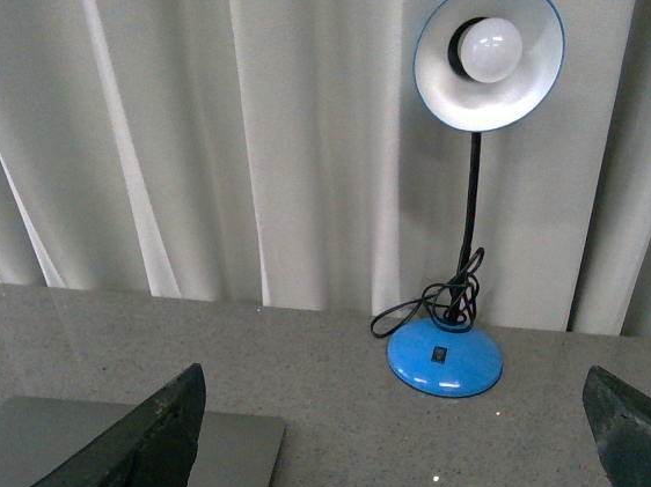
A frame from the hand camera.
What left-right and up-down translation of the end effector aligns it with the spot at (226, 470), leaving depth alone? Answer in cm. No need to be exact.
12 centimetres to the left, 30 centimetres down
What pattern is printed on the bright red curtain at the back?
The curtain at the back is not bright red but a plain pale grey or off-white.
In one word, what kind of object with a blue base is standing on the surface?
Lamp
How far ahead of the fingertips, in the direction they point, is the spot at (226, 470)? Answer in cm. No need to be exact.
About 20 centimetres
Tell me the gap between the fingertips and the white-lined shade at (487, 104). Answer in cm. No need to be exact.
About 36 centimetres
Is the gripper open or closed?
Wide open
